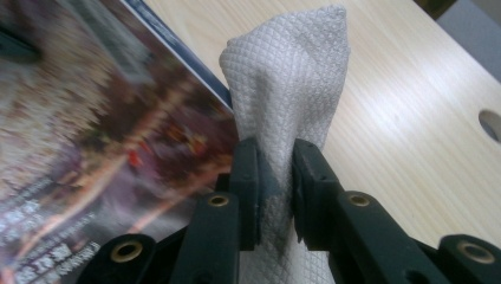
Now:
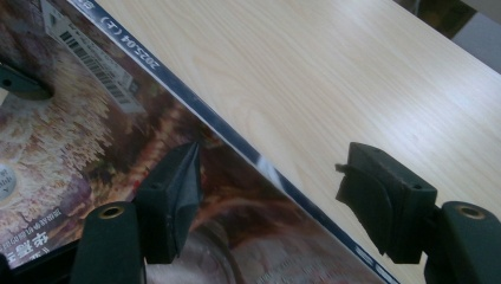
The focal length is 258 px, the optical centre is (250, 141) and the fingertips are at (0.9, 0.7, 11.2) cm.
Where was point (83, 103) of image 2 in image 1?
[79, 70]
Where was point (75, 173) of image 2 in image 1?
[64, 141]
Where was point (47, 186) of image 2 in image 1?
[35, 154]
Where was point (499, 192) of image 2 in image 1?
[462, 170]
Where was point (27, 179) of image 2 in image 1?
[11, 146]
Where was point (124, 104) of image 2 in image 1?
[130, 75]
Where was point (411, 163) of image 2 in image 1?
[391, 142]
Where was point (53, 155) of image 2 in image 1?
[40, 122]
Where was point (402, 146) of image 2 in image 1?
[384, 125]
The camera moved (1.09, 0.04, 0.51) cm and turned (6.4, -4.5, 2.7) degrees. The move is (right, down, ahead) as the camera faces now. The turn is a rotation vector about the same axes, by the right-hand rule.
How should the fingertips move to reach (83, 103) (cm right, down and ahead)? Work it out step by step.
Same point in image 1: (79, 70)
Lens distortion: small
With the camera's turn undone = (79, 70) rotated by (-6.4, 4.5, -2.7) degrees = (108, 110)
Disparity in x = 108 - 83 = 25 px
Pixels from centre = 108 - 250 = -142 px
Depth = (focal length · move right - pixels from centre · move ahead) / disparity = (258 · 1.09 - (-142) · 0.51) / 25 = (281.22 - (-72.42)) / 25 = 353.64 / 25 = 14.1 cm
Right of the camera = (x - centre x) · depth / focal length = (83 - 250) · 14.1 / 258 = -9.1 cm
Down from the camera = (y - centre y) · depth / focal length = (103 - 141) · 14.1 / 258 = -2.1 cm
From the fingertips = (right, down, depth) - fingertips = (-9.1, -2.1, 14.1) - (0.9, 0.7, 11.2) = (-10.0, -2.8, 2.9) cm
Between the fingers? no
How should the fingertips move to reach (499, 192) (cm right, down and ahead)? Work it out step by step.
Same point in image 1: (462, 170)
Lens distortion: small
With the camera's turn undone = (462, 170) rotated by (-6.4, 4.5, -2.7) degrees = (505, 191)
Disparity in x = 505 - 499 = 6 px, too small to triangulate
Depth by eye ≈ 23.7 cm
Right of the camera ≈ 23.1 cm
Down from the camera ≈ 4.7 cm
From the fingertips = (right, down, depth) - fingertips = (23.1, 4.7, 23.7) - (0.9, 0.7, 11.2) = (22.2, 4.0, 12.5) cm
Between the fingers? no
